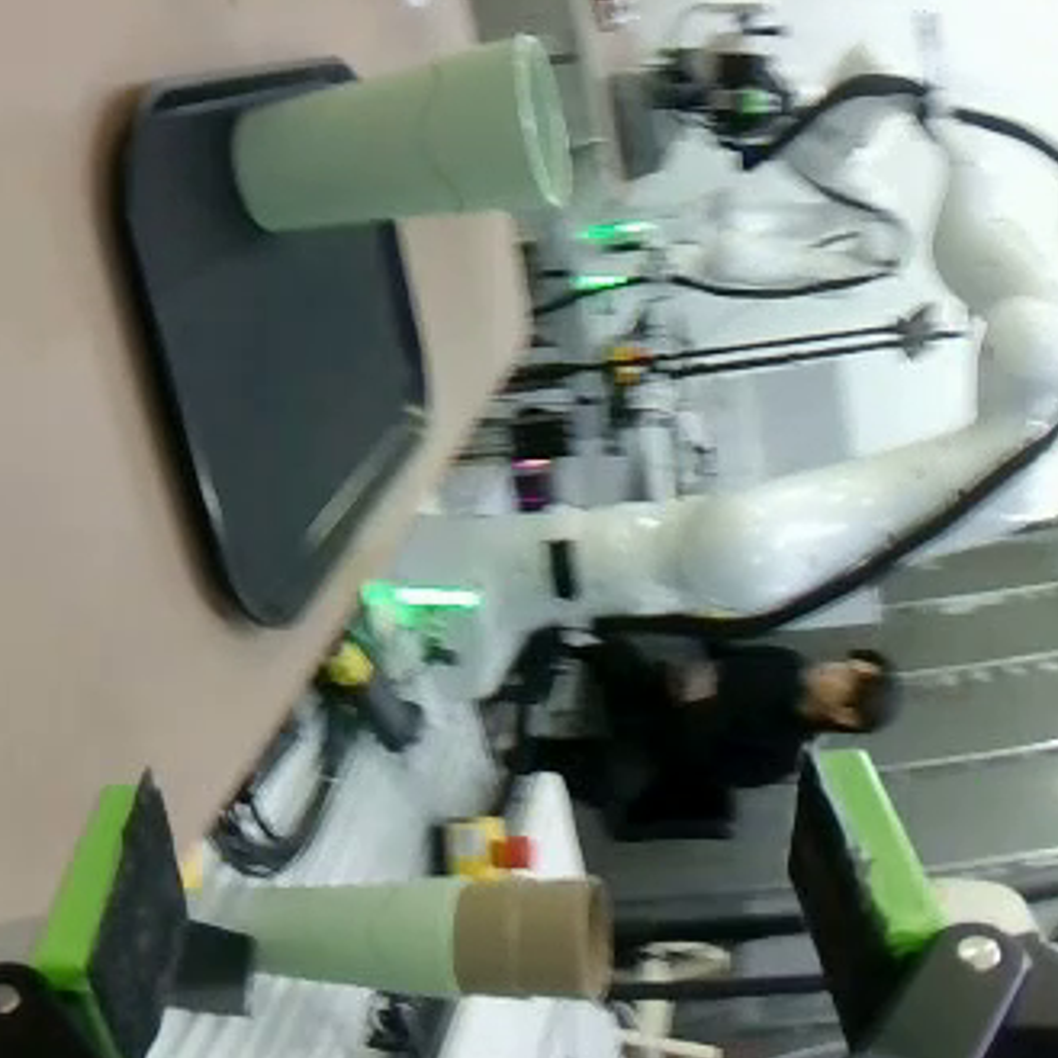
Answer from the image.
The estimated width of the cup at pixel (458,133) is 2.7 inches.
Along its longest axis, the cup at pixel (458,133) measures 6.8 inches.
